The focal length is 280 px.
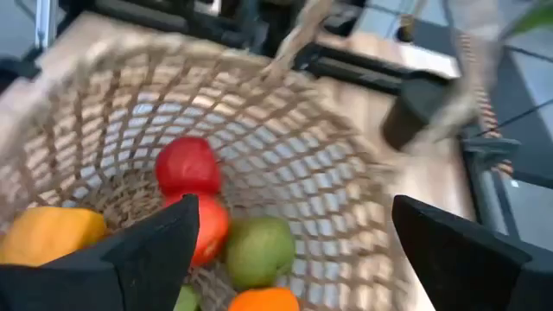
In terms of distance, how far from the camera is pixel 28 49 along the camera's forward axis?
1.414ft

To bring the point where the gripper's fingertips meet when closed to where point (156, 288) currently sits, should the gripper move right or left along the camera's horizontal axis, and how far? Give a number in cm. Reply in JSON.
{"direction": "left", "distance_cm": 4.2}

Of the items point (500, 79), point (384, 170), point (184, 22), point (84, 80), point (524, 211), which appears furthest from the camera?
point (500, 79)

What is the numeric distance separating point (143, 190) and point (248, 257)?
166mm

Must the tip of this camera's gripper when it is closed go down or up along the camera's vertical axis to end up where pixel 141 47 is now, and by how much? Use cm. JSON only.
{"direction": "up", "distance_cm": 8.4}

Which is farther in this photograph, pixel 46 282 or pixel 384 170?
pixel 384 170

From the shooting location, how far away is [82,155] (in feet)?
0.951

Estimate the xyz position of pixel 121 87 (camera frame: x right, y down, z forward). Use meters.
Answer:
(-0.136, -0.062, 0.245)

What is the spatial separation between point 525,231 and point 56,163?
2.015 metres

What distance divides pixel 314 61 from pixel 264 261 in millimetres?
378

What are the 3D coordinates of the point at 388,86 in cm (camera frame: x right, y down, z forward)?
(21.3, -13.4, 52.9)

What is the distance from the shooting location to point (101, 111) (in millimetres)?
261

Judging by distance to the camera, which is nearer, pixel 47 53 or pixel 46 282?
pixel 46 282

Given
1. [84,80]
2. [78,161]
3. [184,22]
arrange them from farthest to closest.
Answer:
1. [184,22]
2. [78,161]
3. [84,80]

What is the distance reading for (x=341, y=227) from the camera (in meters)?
0.282

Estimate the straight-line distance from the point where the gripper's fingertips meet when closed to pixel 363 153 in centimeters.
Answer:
12.7

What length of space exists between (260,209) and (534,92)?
2.770 m

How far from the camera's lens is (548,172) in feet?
5.707

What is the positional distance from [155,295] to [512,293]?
0.278ft

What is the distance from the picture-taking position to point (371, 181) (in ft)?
0.715

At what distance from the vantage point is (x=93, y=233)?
0.257 meters

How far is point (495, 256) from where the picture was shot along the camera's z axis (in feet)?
0.209

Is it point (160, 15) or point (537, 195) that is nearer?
point (160, 15)

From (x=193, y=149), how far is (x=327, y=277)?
0.193 meters

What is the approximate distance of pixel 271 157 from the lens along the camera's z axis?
335 mm

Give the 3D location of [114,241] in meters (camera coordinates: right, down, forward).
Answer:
(-0.039, 0.021, 0.068)

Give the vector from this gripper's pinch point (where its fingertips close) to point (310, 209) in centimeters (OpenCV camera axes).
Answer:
(2.9, 4.1, 21.0)
